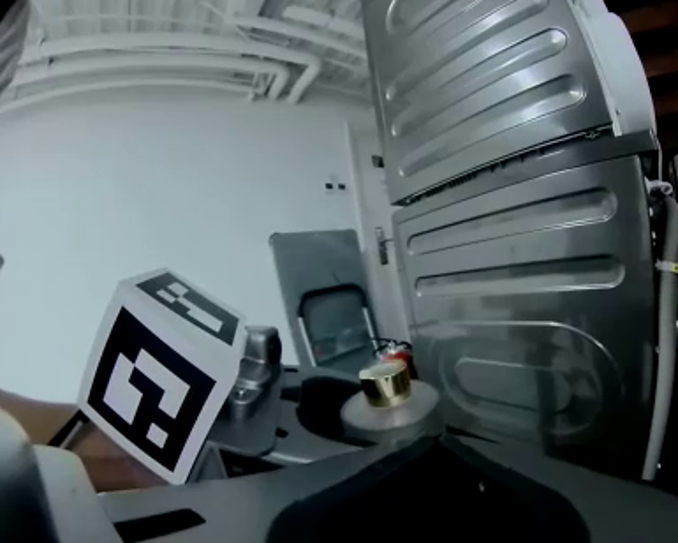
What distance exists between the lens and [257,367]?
5.85 inches

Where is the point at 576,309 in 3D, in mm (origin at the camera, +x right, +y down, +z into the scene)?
(321, 46, 265)

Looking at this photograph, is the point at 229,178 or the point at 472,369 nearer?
the point at 472,369

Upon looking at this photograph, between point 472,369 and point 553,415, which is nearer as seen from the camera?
point 553,415

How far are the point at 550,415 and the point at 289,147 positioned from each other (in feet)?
7.455

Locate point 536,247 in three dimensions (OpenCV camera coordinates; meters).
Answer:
(0.280, -0.043, 0.315)

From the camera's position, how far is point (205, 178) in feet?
5.845

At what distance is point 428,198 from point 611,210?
12.85 inches

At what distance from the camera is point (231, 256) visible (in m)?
1.795

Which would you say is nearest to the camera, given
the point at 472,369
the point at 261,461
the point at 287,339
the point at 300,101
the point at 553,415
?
the point at 261,461

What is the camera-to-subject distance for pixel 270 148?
2.010 meters

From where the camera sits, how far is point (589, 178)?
23.8 centimetres

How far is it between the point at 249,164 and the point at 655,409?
226.3cm

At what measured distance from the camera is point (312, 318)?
1.781m

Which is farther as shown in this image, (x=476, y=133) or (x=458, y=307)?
(x=458, y=307)

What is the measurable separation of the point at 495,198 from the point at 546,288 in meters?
0.166

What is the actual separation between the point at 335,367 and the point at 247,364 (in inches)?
68.89

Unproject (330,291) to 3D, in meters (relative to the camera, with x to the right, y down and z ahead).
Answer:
(-0.063, 0.137, 1.872)

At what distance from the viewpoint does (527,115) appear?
0.303m

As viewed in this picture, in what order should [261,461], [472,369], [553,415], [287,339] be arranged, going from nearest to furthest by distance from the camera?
[261,461], [553,415], [472,369], [287,339]

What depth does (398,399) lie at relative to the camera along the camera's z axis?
134 millimetres

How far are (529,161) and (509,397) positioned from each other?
1.333 feet

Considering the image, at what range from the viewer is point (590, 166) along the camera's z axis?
23.4 centimetres
